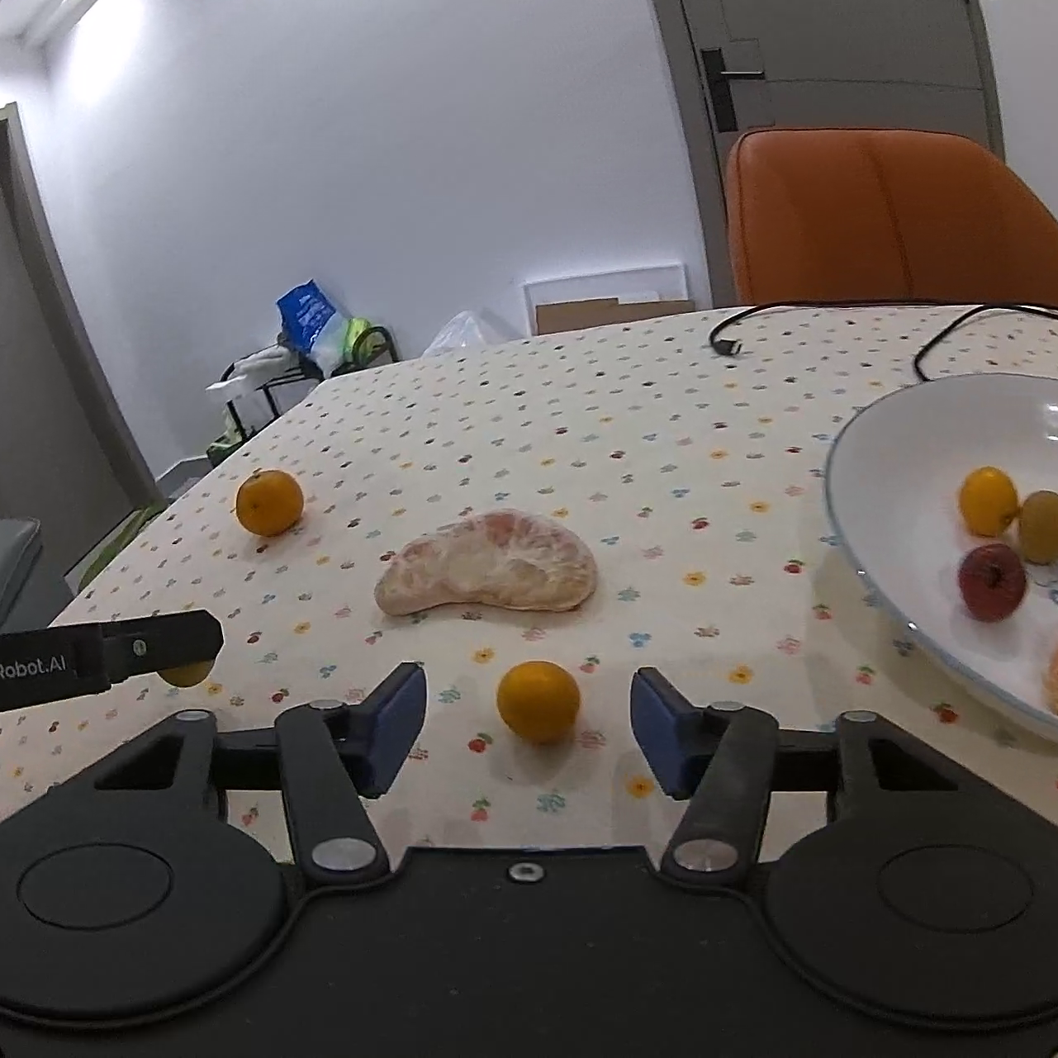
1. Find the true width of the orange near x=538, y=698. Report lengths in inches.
1.0 inches.
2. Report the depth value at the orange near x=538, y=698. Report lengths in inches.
6.7 inches.
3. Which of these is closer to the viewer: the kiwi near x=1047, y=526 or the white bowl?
The kiwi.
